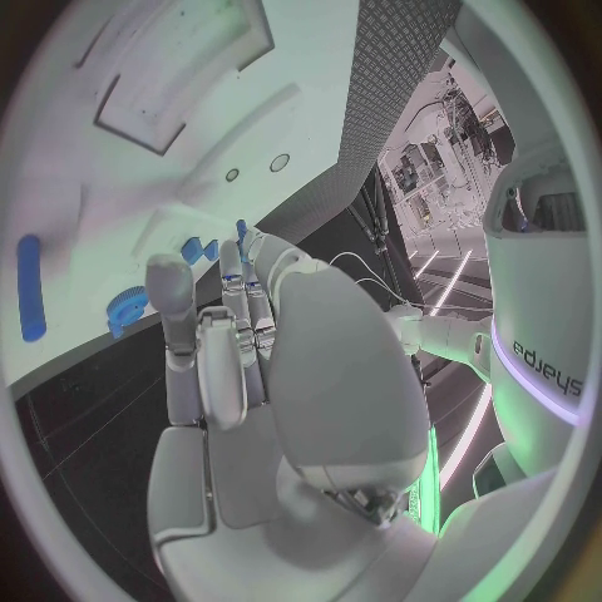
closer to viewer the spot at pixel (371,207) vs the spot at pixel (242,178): The spot at pixel (242,178)
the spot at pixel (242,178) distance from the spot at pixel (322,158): 12 centimetres
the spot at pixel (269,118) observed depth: 9 centimetres
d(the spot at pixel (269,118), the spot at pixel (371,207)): 69 centimetres
